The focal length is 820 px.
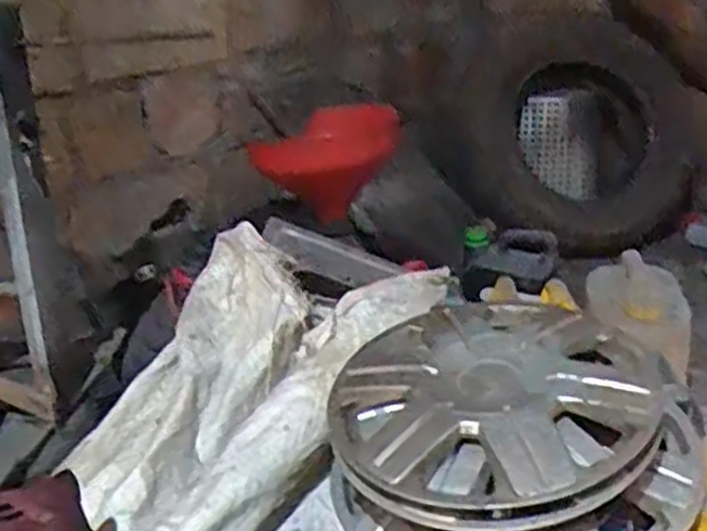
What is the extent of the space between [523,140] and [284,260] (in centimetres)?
135.8

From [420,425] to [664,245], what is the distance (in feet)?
6.59

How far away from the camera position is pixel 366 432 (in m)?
0.86

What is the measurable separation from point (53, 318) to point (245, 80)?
39.72 inches

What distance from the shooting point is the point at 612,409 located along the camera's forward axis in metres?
0.80

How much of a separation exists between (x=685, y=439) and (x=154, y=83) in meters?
1.35

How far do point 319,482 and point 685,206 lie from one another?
1926mm

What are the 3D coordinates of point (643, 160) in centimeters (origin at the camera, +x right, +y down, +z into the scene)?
(86.8, -31.3, 243.2)

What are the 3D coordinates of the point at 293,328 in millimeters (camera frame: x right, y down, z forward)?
(-75, 80, 1035)

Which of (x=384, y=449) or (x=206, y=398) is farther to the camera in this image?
(x=206, y=398)

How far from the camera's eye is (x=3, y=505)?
0.69 meters

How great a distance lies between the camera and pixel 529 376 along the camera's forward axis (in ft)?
2.84

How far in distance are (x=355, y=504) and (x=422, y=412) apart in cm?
17.0

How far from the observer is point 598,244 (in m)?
2.51

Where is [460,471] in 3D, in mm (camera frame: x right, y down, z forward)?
(104, 201, 795)

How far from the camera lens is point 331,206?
4.497 feet

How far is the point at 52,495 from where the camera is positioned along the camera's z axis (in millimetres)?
720

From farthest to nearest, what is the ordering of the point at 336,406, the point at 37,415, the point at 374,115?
the point at 374,115, the point at 37,415, the point at 336,406

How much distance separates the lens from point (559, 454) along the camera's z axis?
0.79 metres

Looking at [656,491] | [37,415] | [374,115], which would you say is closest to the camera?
[656,491]

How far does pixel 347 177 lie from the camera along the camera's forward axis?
132.6 centimetres

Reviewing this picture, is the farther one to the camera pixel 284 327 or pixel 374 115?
pixel 374 115

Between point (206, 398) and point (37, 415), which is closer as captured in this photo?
point (206, 398)
